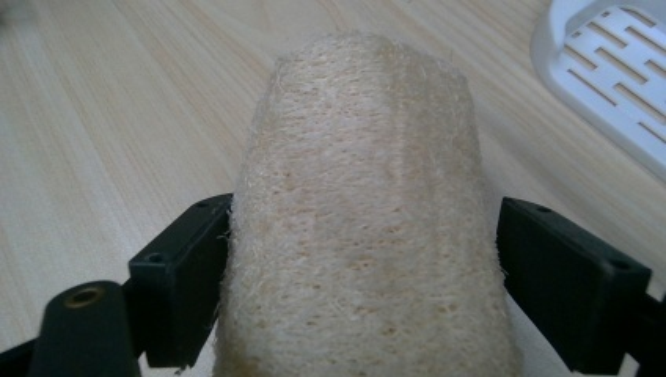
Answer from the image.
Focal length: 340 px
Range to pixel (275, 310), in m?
0.056 m
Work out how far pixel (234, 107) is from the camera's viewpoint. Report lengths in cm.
14.2 cm
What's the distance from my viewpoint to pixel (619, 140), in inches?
4.9 in
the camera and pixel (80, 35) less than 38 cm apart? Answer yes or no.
yes
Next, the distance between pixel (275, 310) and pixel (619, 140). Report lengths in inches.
5.4 in
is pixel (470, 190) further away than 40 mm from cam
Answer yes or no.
yes
